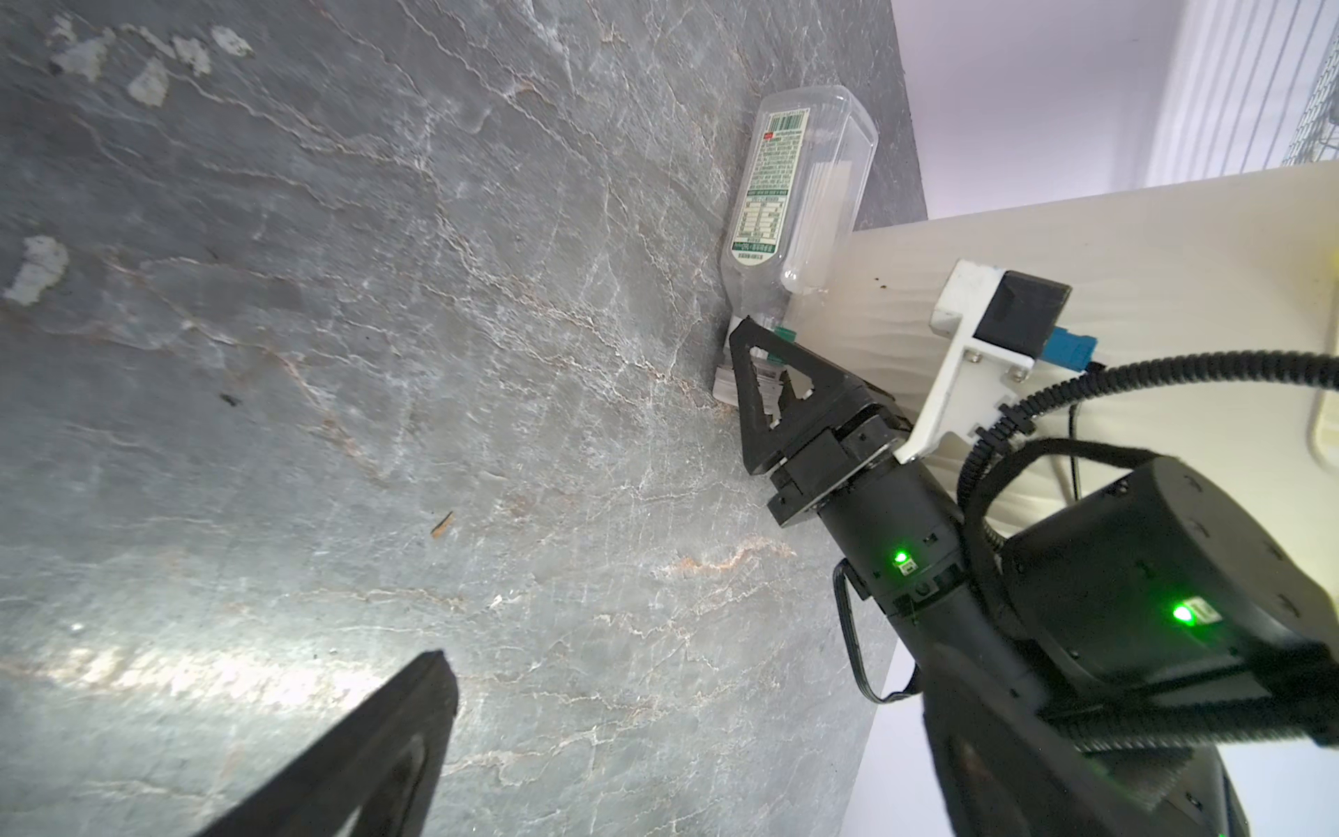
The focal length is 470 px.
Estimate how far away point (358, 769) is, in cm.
7.0
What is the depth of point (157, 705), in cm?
13.3
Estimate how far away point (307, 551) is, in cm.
15.3
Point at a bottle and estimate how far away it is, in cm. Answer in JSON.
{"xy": [816, 134], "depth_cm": 26.3}
